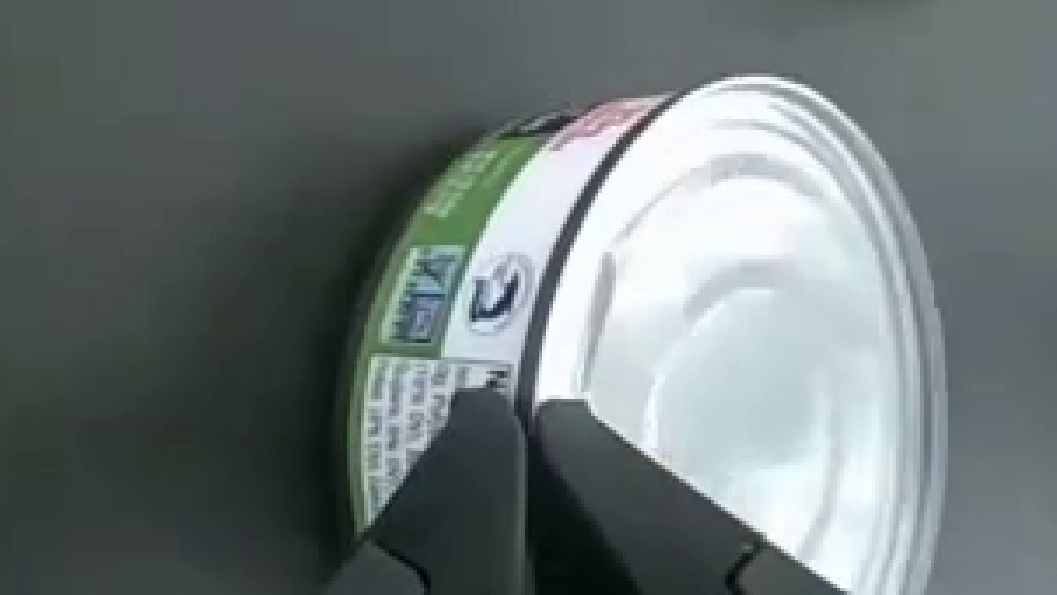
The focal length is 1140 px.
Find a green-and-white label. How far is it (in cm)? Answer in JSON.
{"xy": [446, 327], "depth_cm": 11.7}
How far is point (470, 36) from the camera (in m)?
0.146
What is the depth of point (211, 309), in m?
0.120
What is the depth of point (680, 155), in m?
0.127
